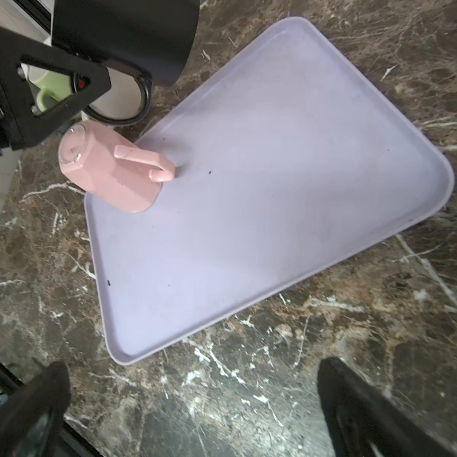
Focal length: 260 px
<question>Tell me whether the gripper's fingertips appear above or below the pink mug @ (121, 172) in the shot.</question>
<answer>Below.</answer>
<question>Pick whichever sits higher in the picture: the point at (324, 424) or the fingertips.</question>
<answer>The fingertips.</answer>
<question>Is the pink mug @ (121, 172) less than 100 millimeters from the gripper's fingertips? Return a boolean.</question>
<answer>False</answer>
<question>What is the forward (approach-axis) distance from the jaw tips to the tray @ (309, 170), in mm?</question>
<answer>About 194 millimeters.</answer>
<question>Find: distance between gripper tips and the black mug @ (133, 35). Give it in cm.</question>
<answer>Approximately 21.0 centimeters.</answer>
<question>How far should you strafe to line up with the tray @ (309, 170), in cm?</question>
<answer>11.8 centimeters to the right.</answer>
